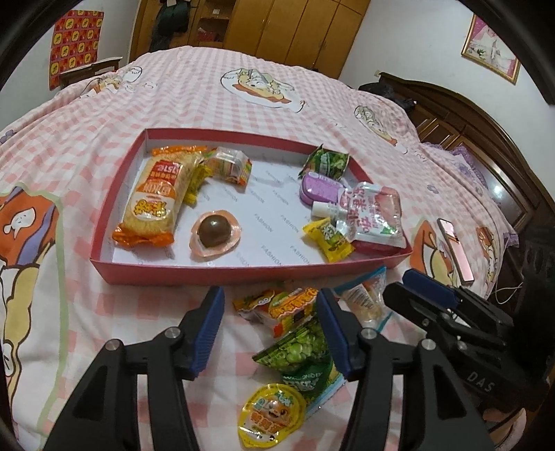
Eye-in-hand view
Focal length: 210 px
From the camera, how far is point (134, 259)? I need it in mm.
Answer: 132 millimeters
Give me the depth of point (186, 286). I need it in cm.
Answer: 14 centimeters
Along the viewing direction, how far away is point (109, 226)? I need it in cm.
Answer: 12 centimeters
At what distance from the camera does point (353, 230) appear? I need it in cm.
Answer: 19 centimeters
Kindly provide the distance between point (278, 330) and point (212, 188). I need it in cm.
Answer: 14 centimeters
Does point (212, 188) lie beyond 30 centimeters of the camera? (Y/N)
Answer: N
